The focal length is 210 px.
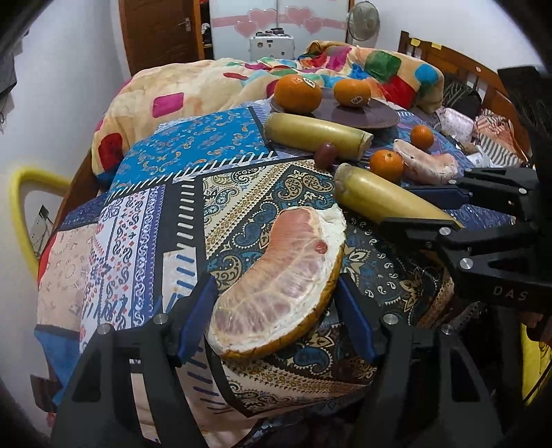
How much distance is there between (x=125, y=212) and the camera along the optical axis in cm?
16.8

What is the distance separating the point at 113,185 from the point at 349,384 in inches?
12.03

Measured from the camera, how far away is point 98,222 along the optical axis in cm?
16.5

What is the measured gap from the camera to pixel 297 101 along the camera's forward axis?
0.244m

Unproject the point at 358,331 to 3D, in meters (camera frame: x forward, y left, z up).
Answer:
(0.076, -0.034, -0.045)

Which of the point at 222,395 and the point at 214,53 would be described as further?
the point at 214,53

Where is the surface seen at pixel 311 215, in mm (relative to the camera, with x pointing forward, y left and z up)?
(133, -22, 5)

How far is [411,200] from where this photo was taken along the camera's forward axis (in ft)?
0.400

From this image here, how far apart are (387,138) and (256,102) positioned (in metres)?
0.319

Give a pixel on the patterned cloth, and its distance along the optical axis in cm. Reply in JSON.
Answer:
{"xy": [179, 193], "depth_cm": 18.1}

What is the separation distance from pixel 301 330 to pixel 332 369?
0.038 m

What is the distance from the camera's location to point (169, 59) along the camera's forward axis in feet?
5.392

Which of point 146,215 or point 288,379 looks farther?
point 146,215

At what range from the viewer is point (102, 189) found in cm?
46.8

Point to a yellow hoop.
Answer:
[15, 208]

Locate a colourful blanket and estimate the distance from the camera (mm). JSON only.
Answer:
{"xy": [207, 86], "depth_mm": 467}

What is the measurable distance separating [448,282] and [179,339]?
17.0 cm

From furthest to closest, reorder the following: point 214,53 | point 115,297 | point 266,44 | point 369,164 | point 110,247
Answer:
point 214,53 → point 266,44 → point 369,164 → point 110,247 → point 115,297

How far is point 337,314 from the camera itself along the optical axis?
0.105 metres

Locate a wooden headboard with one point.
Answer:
(483,79)

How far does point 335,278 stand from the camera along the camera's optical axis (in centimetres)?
10.3
